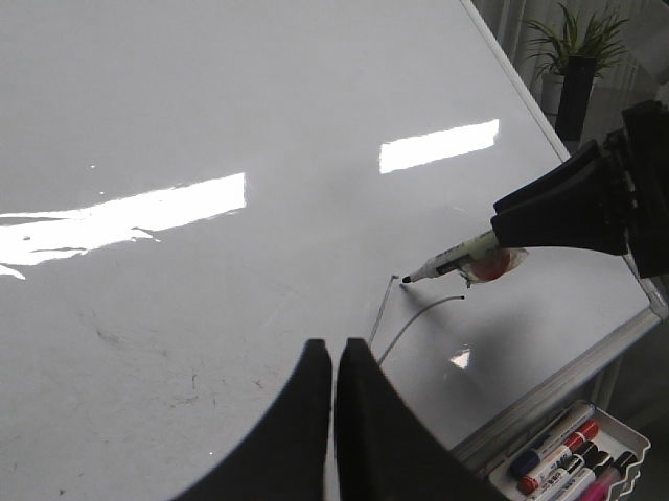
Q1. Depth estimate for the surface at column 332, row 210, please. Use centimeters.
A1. 38.7 cm

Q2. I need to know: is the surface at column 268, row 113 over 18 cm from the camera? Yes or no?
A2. Yes

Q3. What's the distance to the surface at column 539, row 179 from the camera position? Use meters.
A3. 0.321 m

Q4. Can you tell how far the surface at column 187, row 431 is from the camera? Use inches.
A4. 10.6 in

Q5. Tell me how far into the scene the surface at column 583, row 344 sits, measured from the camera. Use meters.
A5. 0.465 m

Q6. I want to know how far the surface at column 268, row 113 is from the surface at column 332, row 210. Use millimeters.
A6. 90 mm

